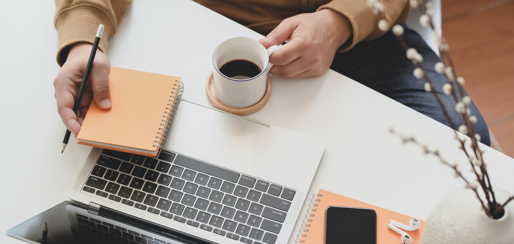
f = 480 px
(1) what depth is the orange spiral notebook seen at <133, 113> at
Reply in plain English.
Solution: The depth is 0.639 meters.
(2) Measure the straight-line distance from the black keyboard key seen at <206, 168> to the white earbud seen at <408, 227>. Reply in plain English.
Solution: Around 0.268 meters, point to point.
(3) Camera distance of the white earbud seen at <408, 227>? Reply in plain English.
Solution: Approximately 0.599 meters.
